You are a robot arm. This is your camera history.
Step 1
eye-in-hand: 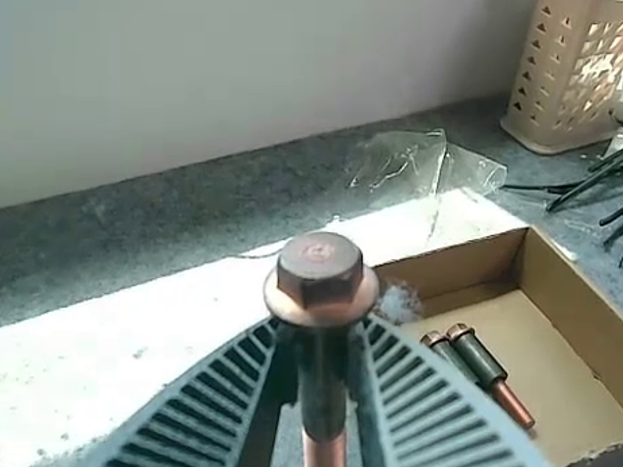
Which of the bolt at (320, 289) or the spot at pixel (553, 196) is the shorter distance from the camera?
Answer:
The bolt at (320, 289)
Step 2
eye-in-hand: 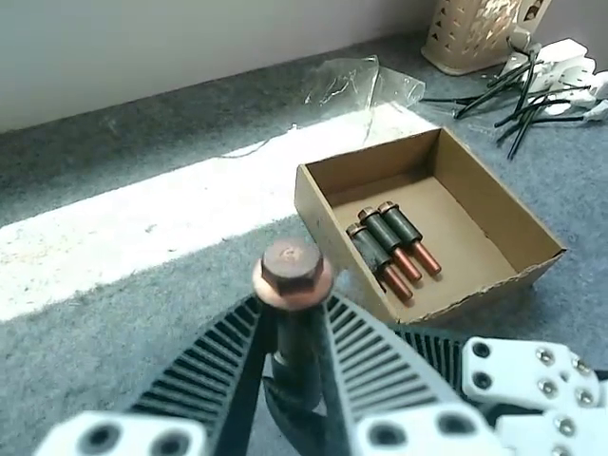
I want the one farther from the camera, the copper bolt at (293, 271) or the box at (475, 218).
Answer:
The box
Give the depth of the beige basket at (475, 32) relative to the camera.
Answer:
50.8 cm
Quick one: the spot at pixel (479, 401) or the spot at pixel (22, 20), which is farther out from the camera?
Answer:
The spot at pixel (22, 20)
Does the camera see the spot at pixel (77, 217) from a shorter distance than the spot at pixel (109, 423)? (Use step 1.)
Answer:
No
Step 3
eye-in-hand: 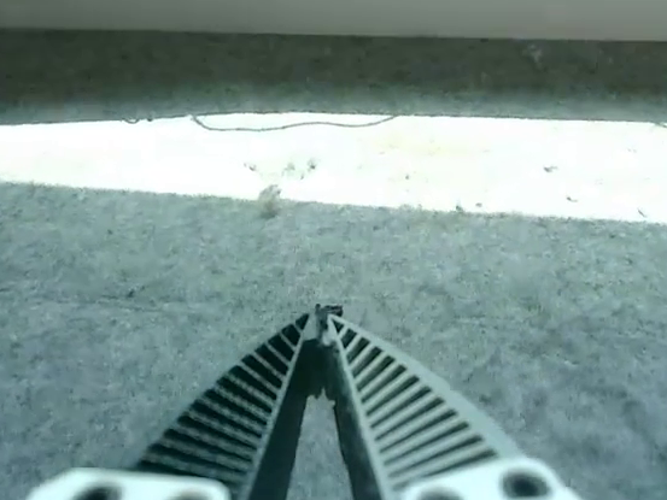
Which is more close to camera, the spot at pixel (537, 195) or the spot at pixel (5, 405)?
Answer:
The spot at pixel (5, 405)
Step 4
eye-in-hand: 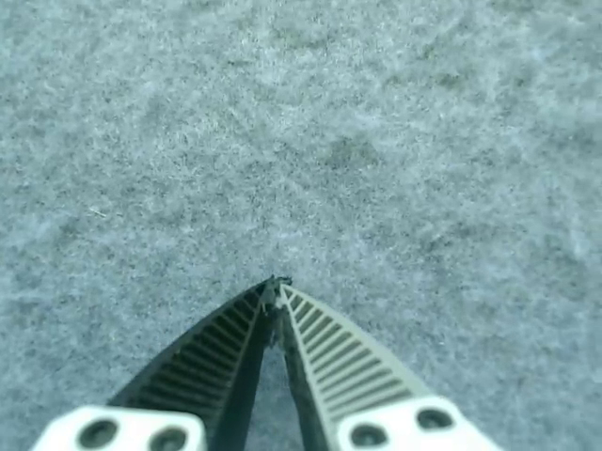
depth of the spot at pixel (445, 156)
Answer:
14.3 cm
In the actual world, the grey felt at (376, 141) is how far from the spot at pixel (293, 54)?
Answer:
4.2 cm
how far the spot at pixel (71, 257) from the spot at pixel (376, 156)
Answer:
10.8 cm
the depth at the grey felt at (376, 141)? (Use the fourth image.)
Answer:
14.4 cm
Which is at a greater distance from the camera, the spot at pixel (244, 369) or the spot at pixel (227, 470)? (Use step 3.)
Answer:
The spot at pixel (244, 369)
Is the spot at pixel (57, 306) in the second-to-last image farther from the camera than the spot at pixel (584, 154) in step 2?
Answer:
No
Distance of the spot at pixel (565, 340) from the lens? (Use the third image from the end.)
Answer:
32.4 cm
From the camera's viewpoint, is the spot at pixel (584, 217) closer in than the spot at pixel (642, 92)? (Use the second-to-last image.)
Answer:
Yes
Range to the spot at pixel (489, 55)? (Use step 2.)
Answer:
54.9 cm
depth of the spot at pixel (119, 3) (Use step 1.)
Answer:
42.3 cm
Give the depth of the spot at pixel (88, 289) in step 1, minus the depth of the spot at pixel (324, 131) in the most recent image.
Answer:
27.3 cm
